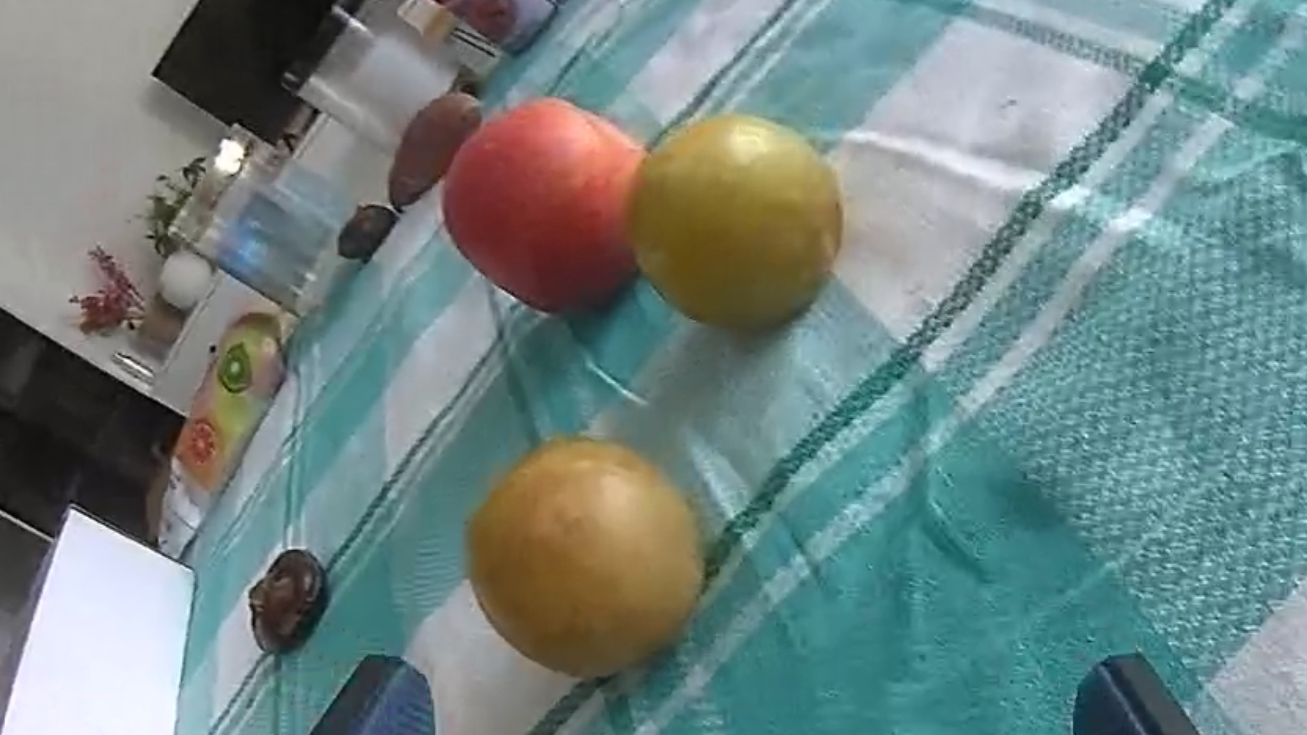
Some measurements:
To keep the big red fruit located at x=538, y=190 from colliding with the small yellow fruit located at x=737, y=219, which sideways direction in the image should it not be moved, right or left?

right

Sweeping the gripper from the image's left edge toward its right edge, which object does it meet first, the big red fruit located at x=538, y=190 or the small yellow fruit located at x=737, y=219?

the big red fruit

